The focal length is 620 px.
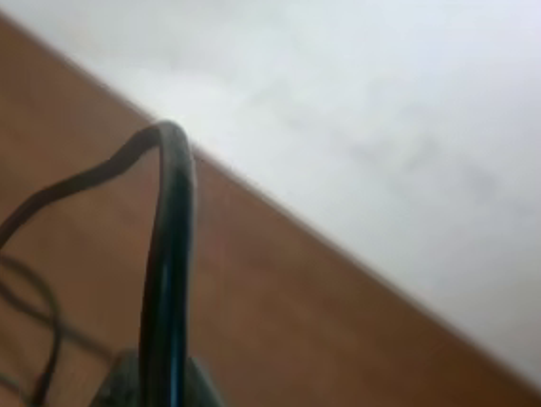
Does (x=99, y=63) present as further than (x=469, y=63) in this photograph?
Yes

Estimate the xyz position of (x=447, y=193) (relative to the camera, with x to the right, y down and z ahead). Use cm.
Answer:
(14.3, -1.0, 54.4)

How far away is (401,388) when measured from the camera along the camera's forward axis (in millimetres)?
629

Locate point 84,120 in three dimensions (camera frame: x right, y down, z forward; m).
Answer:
(-0.194, -0.086, 0.619)

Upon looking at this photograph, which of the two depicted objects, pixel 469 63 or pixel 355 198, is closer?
pixel 469 63

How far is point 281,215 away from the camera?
663 mm

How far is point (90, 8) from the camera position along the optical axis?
0.566m

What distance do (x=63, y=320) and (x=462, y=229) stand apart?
0.354 m

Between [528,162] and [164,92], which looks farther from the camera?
[164,92]

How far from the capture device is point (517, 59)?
433 millimetres

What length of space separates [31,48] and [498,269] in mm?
510

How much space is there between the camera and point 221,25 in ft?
1.689

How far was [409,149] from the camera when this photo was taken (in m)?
0.528

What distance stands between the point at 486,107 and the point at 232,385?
0.311 meters

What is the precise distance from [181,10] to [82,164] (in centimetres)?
18.6

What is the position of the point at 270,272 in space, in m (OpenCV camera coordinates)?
(-0.002, 0.068, 0.628)

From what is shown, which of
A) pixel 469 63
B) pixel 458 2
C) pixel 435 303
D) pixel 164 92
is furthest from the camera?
pixel 435 303

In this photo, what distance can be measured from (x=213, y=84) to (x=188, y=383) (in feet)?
1.663

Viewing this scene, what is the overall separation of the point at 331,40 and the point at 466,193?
16.9 centimetres

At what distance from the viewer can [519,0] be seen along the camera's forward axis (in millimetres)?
404

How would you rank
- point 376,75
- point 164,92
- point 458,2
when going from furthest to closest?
point 164,92 → point 376,75 → point 458,2

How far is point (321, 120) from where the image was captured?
0.546m

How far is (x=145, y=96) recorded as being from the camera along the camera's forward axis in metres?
0.625
